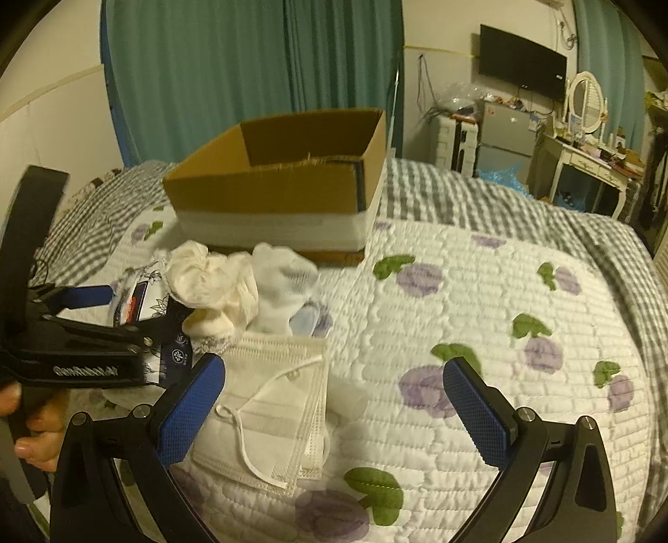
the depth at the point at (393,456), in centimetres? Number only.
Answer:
13
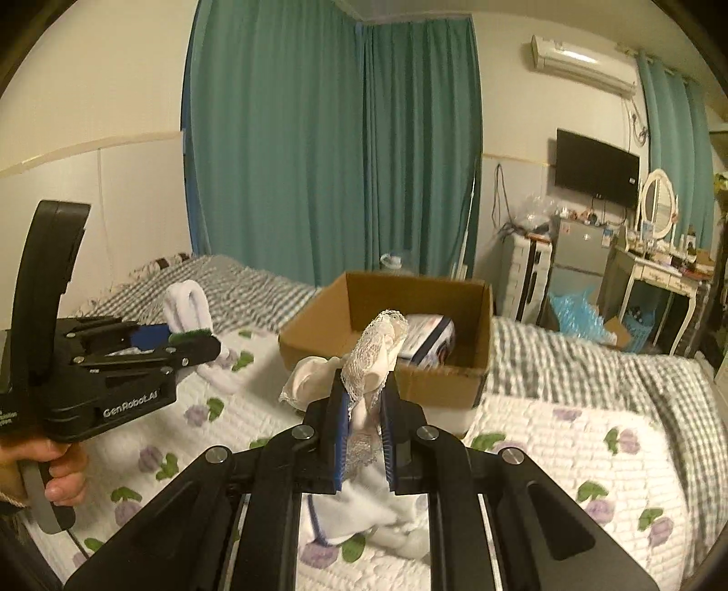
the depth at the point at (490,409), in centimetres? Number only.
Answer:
32
